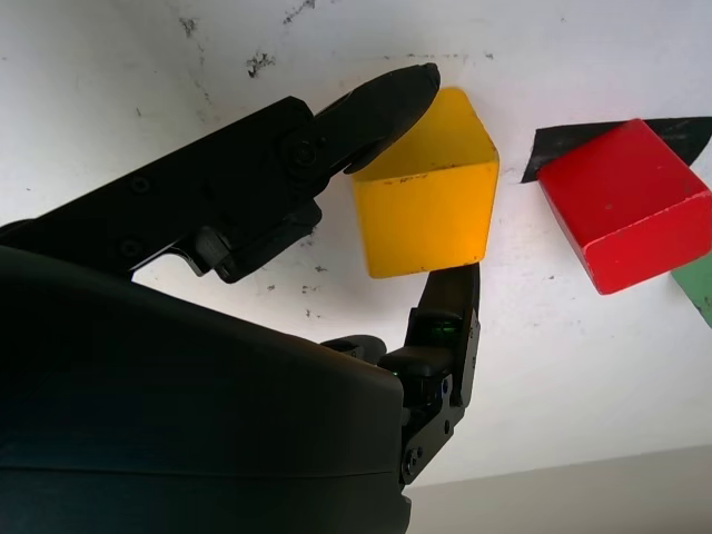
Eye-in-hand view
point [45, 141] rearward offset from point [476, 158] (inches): 1.0
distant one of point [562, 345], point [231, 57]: point [562, 345]
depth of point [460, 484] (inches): 28.0
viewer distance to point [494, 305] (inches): 11.4
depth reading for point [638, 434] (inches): 24.0
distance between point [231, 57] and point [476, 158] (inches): 3.5
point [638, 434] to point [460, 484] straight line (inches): 10.9
